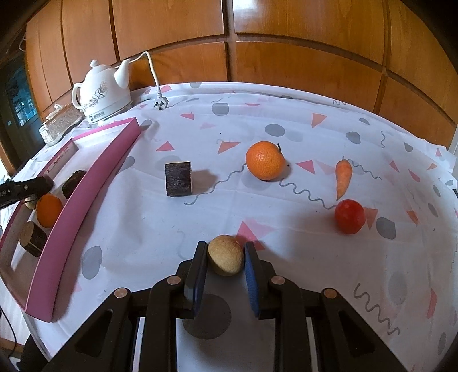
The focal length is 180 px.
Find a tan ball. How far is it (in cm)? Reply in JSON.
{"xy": [226, 256], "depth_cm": 10.5}
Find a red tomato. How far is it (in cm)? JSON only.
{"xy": [350, 217], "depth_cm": 11.6}
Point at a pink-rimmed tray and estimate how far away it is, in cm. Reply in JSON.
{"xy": [94, 150], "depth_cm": 23.9}
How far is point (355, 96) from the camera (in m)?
0.275
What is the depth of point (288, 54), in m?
0.272
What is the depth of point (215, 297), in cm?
10.0
